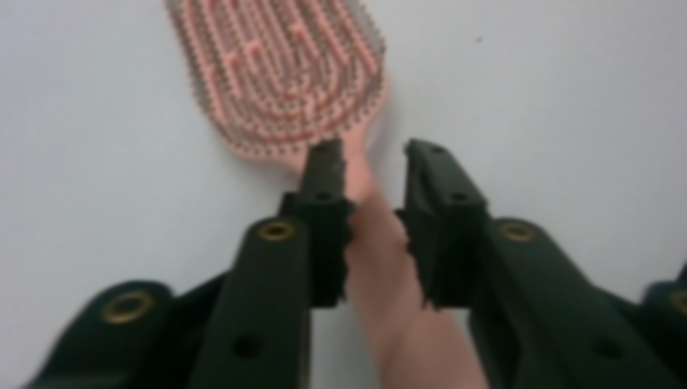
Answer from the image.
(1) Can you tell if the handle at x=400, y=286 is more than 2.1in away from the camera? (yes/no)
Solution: yes
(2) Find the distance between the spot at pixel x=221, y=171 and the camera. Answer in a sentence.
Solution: That's 6in.
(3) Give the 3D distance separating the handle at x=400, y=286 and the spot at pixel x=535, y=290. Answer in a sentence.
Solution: The distance is about 2in.
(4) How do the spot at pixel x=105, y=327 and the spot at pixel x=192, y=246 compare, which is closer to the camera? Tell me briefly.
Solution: The spot at pixel x=105, y=327, I think.
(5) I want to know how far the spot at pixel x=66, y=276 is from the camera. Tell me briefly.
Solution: Roughly 6in.
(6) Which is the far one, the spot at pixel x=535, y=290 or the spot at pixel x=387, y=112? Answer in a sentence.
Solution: The spot at pixel x=387, y=112 is the more distant one.
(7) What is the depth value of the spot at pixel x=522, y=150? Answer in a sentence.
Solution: It's 6in away.
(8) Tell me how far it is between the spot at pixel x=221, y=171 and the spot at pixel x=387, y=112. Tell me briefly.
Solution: Straight line: 3in.
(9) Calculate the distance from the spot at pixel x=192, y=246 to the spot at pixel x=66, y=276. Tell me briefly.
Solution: Straight line: 2in.
